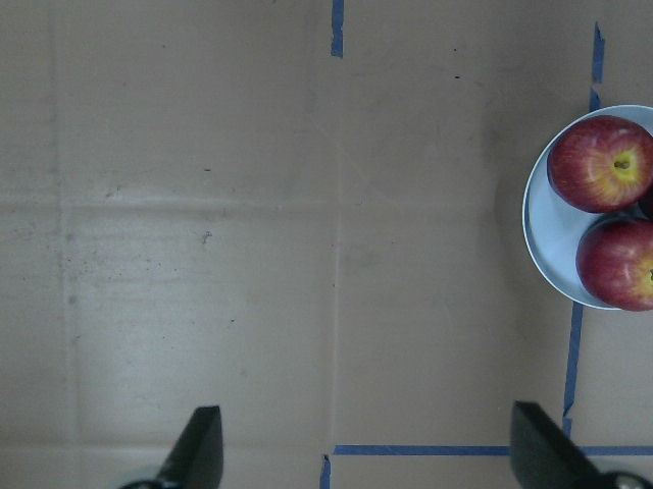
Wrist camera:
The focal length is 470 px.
### Would shifting the gripper slightly leftward, as seen by the camera, bring it nearer to the apple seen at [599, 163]?
no

### Which answer, left or right, is the mistaken side of the gripper where the apple sits in the camera view?
left

